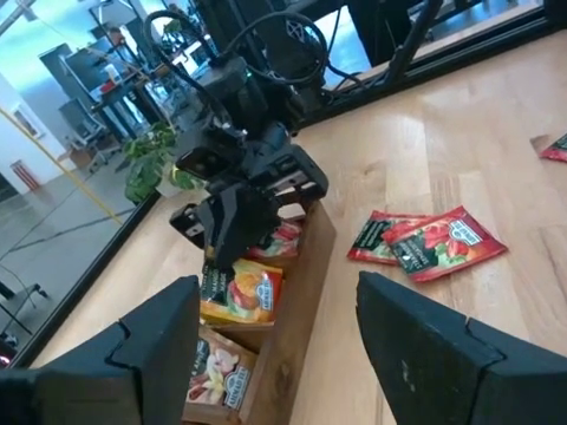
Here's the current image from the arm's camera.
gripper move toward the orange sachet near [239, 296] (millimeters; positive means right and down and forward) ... -11, +126, +195
